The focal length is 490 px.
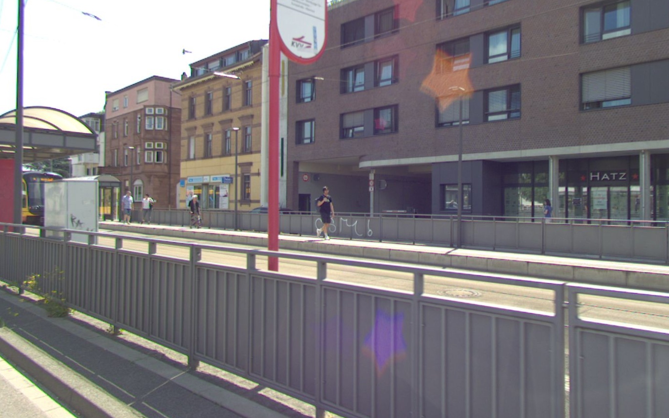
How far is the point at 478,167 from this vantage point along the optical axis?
2468 cm

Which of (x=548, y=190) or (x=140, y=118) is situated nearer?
(x=548, y=190)

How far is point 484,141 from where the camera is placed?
80.4ft

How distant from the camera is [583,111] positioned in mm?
20900

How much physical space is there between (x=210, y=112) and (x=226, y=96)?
8.10 ft

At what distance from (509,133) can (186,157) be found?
32.7 metres

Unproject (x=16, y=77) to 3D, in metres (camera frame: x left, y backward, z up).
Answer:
(4.80, -7.64, 1.95)

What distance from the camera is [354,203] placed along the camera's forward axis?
40.3 m

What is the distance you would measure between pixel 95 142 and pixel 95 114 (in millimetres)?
60242

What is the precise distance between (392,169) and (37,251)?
2906 centimetres

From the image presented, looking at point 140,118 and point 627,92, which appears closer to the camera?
point 627,92

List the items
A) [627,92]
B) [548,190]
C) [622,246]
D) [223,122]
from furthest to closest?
1. [223,122]
2. [548,190]
3. [627,92]
4. [622,246]

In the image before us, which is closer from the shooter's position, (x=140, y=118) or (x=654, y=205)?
(x=654, y=205)

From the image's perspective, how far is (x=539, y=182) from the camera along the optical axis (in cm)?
2446

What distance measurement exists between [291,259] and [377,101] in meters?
18.2

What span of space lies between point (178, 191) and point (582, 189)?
42232 millimetres

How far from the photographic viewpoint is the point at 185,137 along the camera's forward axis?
47327 millimetres

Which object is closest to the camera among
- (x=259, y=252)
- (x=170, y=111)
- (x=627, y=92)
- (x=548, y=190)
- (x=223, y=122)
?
(x=259, y=252)

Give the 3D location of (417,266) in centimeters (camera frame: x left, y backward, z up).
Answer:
(-206, -1210, -137)

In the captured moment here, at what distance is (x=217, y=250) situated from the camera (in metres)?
16.3

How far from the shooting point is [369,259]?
13706 mm

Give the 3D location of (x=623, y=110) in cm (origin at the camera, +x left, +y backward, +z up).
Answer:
(-1201, -1969, 399)

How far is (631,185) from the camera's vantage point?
21.4m
